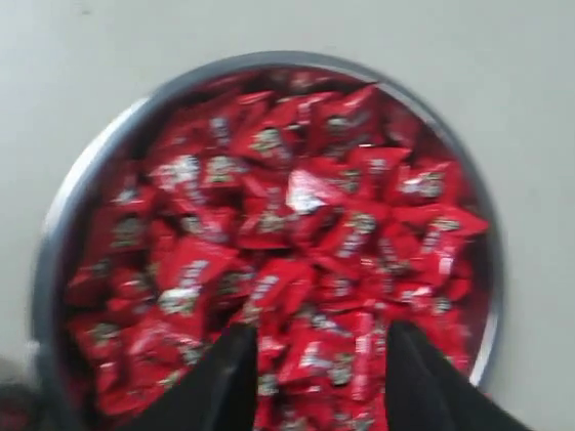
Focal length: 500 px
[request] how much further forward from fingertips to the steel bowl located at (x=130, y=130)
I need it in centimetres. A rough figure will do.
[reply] 14 cm
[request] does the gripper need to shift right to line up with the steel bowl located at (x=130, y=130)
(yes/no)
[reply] No
